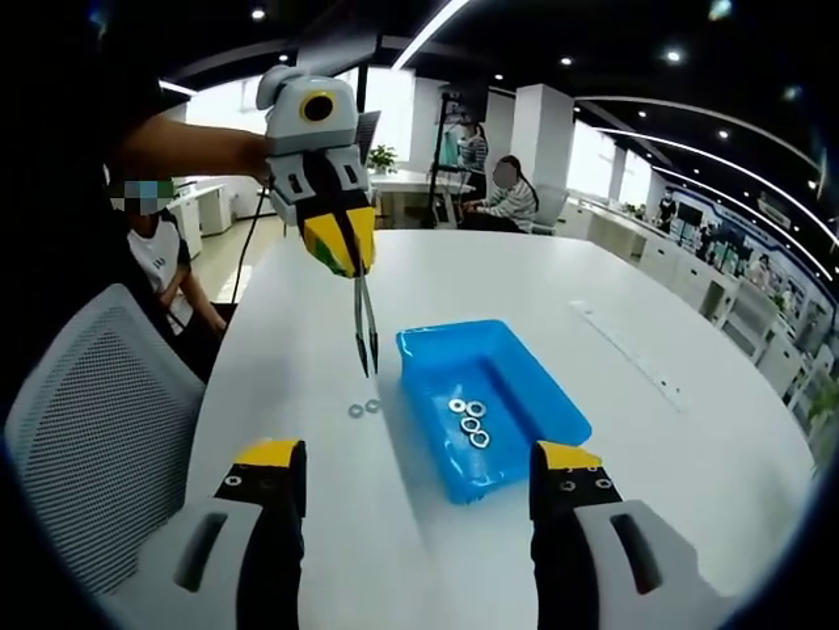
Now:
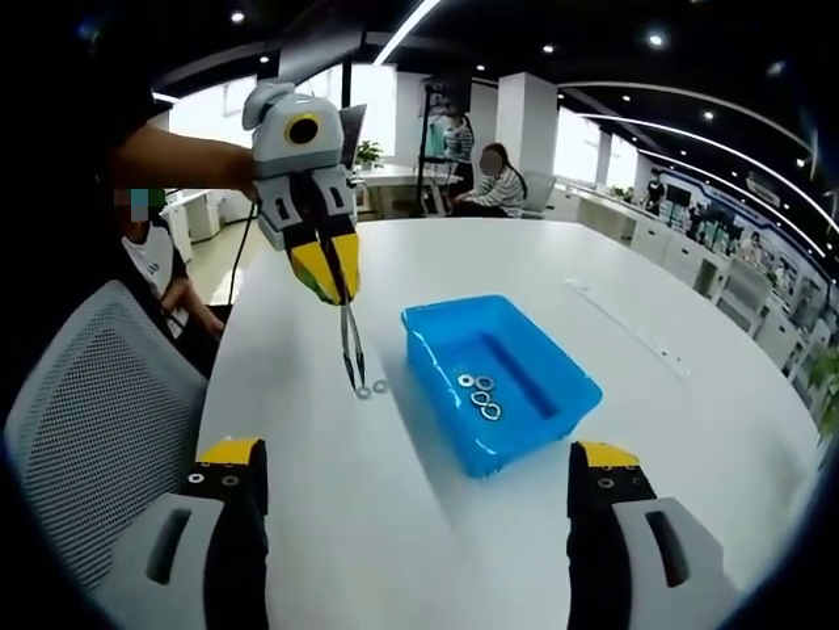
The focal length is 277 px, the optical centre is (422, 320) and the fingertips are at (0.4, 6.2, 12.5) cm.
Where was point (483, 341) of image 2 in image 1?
[478, 366]
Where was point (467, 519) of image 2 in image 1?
[447, 545]
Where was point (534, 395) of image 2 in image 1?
[524, 424]
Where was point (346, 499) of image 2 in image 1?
[331, 516]
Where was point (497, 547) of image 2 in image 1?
[473, 574]
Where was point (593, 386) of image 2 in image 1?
[583, 421]
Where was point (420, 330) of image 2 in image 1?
[416, 352]
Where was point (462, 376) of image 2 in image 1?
[453, 400]
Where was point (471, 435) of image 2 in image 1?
[457, 462]
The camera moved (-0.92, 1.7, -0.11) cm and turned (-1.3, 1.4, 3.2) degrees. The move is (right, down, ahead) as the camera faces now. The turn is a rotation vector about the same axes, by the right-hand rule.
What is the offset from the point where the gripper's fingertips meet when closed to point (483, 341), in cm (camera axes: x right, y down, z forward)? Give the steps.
In image 1: (478, 366)
Lens distortion: small
With the camera's turn undone = (478, 366) rotated by (1.3, -1.4, -3.2) degrees = (473, 356)
Shift in y = 356 - 341 = 15 px
Pixels from centre = 356 - 320 = 36 px
Depth = (focal length · move down - pixels from centre · move ahead) / shift = (277 · 1.7 - 36 · (-0.11)) / 15 = (470.9 - (-3.96)) / 15 = 474.86 / 15 = 31.7 cm
Right of the camera ≈ 7.1 cm
Down from the camera ≈ 2.5 cm
From the fingertips = (right, down, depth) - fingertips = (7.1, 2.5, 31.7) - (0.4, 6.2, 12.5) = (6.7, -3.7, 19.2) cm
If I closed now, would that point be between the fingertips? no
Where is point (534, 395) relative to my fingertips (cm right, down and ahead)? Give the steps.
In image 1: (524, 424)
Lens distortion: too large to triangulate
Depth by eye ≈ 24.8 cm
Right of the camera ≈ 10.9 cm
Down from the camera ≈ 7.3 cm
From the fingertips = (right, down, depth) - fingertips = (10.9, 7.3, 24.8) - (0.4, 6.2, 12.5) = (10.5, 1.1, 12.3) cm
If I closed now, would that point be between the fingertips? no
